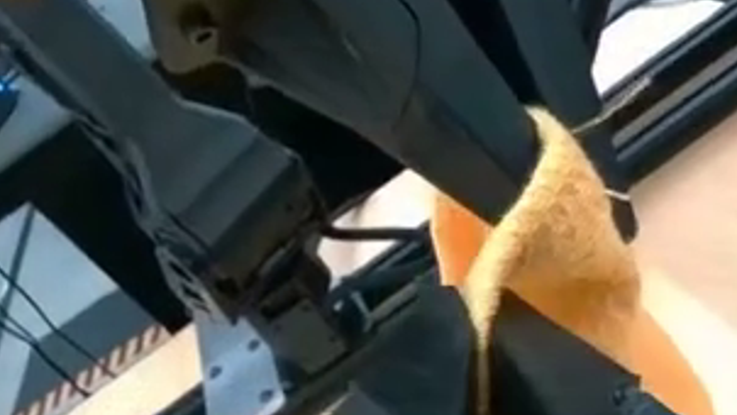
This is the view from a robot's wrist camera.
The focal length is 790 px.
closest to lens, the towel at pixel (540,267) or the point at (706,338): the towel at pixel (540,267)
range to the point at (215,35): 13 cm
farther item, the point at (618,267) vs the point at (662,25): the point at (662,25)
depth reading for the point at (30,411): 262 cm
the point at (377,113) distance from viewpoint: 12 cm
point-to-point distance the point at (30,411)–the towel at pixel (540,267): 282 cm
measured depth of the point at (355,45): 11 cm
